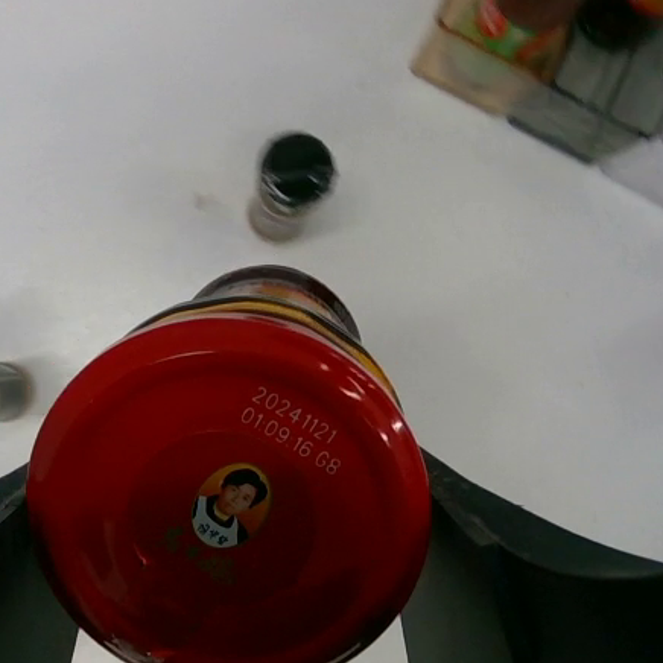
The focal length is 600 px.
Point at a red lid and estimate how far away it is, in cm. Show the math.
Position in the image: (228, 490)
Endpoints: (43, 556), (417, 449)
Size in pixels = √((417 - 43)² + (556 - 449)²) = 389 px
Real size ≈ 6.6 cm
Distance = focal length · real size / size in pixels = 600 · 6.6 / 389 = 10.2 cm
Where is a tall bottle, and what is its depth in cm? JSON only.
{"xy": [605, 26], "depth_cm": 41.5}
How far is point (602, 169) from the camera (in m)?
0.435
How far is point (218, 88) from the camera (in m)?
0.425
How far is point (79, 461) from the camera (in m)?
0.100
